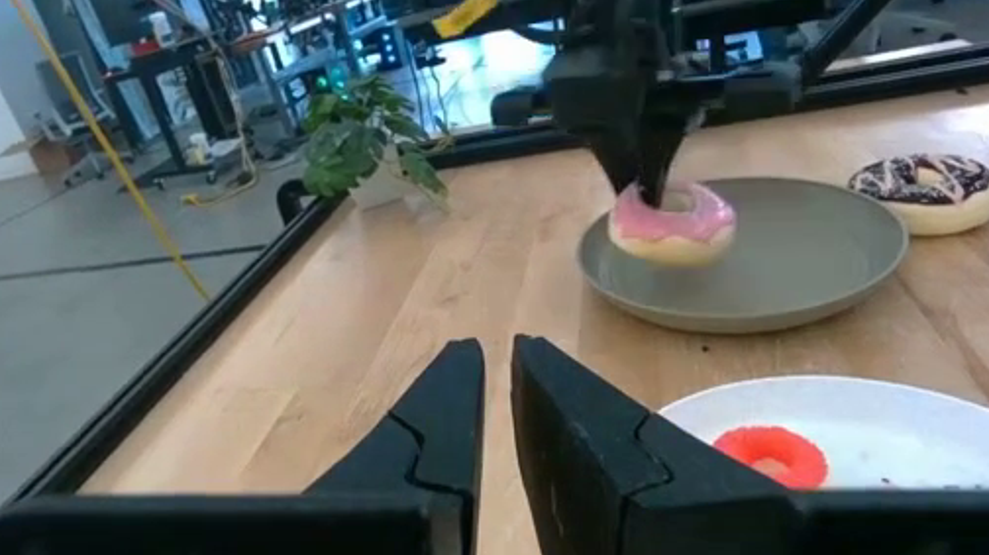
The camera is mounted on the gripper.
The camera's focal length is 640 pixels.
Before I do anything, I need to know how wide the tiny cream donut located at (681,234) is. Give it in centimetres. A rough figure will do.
5 cm
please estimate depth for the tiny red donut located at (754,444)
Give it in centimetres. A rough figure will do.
28 cm
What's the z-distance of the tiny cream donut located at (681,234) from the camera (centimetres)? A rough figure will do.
41 cm
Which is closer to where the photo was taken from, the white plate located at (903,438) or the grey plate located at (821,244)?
The white plate
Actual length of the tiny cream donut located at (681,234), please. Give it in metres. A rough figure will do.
0.08 m
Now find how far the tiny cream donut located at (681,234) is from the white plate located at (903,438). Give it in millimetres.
171 mm
